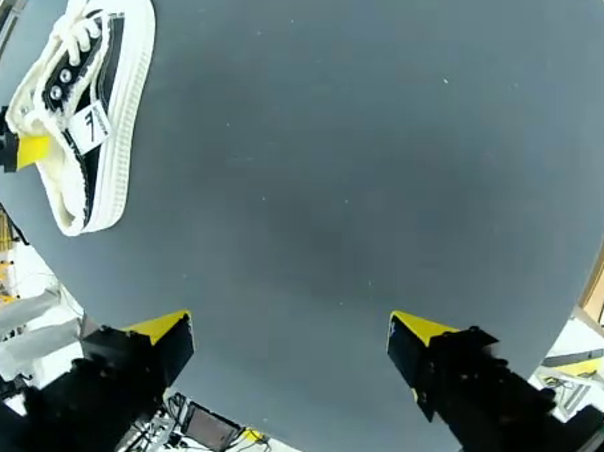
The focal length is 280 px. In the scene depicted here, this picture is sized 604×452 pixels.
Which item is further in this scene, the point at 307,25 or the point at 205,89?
the point at 205,89

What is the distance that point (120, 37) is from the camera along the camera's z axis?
160 millimetres

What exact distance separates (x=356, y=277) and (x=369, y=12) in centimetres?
20.4

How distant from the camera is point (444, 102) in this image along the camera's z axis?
16.8cm

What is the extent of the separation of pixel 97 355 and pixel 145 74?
23.8cm

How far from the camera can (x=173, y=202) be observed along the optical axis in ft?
0.704

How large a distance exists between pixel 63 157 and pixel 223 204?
0.503ft

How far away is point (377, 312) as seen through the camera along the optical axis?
0.196 metres

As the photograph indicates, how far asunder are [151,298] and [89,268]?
0.333 feet

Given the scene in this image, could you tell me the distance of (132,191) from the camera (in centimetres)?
22.2

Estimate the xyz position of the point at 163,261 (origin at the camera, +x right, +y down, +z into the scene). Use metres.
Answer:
(-0.121, 0.033, 0.224)

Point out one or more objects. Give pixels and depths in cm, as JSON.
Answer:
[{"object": "worktop", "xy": [376, 110], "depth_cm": 17.8}]

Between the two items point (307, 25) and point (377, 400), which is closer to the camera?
point (307, 25)

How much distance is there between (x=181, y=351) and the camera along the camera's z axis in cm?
9.3

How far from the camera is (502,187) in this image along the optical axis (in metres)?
0.167

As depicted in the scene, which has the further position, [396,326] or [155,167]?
[155,167]

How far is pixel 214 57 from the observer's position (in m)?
0.192

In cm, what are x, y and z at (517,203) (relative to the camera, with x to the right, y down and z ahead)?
(16.5, -1.4, 16.6)
